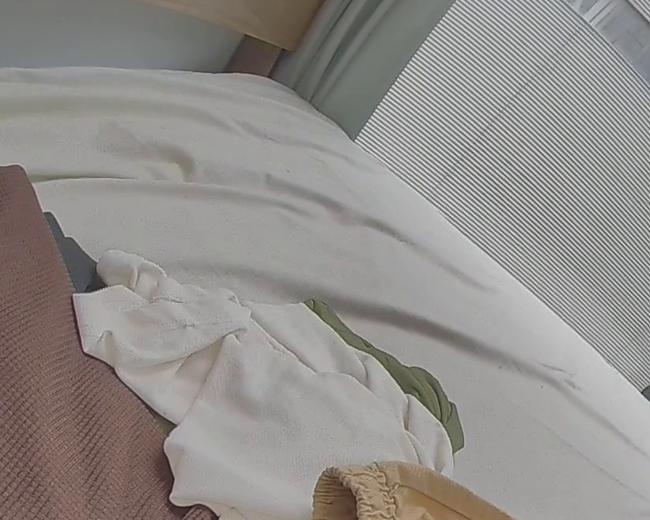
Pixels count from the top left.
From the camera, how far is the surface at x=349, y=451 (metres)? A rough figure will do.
0.20 metres
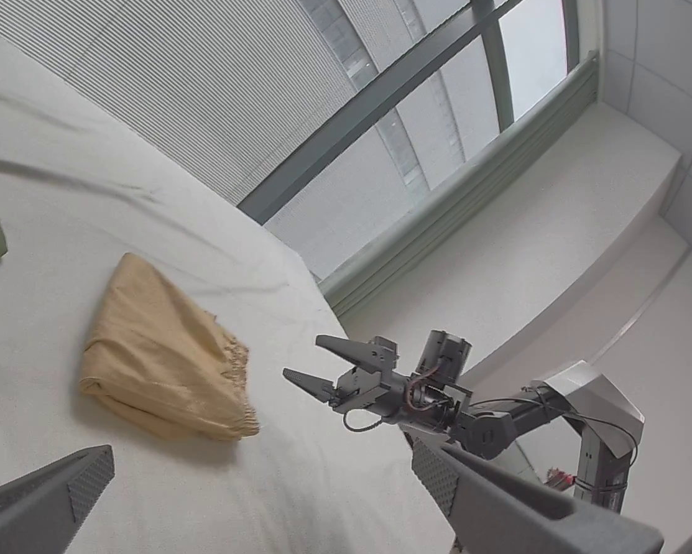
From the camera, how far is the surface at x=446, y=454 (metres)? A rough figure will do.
0.09 metres
